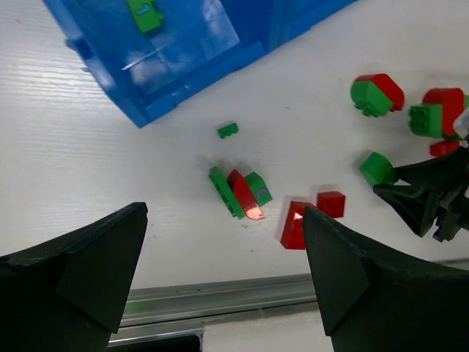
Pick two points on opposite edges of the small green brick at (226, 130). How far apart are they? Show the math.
Real size ≈ 2.4 cm
Edge pixels: (218, 134), (237, 126)
Size in the image = √((237 − 218)² + (134 − 126)²) = 21 px
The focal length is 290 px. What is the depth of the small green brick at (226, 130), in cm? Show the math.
Distance = focal length × real size ÷ size in the image = 290 × 2.4 ÷ 21 = 33.1 cm
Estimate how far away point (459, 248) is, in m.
0.51
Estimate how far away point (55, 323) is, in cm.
7.6
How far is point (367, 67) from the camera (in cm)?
36.4
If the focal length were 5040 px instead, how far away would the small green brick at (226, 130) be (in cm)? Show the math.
Distance = focal length × real size ÷ size in the image = 5040 × 2.4 ÷ 21 = 576.0 cm
